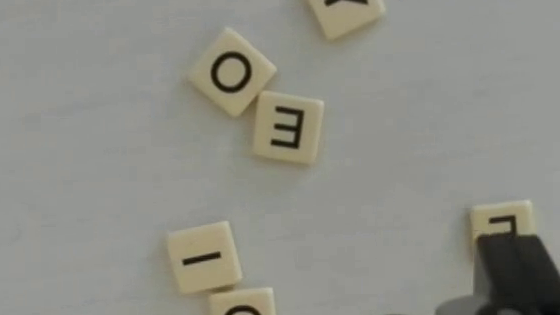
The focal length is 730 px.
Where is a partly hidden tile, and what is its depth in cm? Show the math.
Position in the image: (503, 209)
Edge pixels: (468, 227), (533, 216)
Span in the image = √((533 - 468)² + (227 - 216)²) = 66 px
Physical span ≈ 2.0 cm
Depth = focal length · physical span / span in the image = 730 · 2.0 / 66 = 22.1 cm
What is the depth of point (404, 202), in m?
0.219
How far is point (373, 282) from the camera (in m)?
0.221
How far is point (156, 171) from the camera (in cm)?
21.1
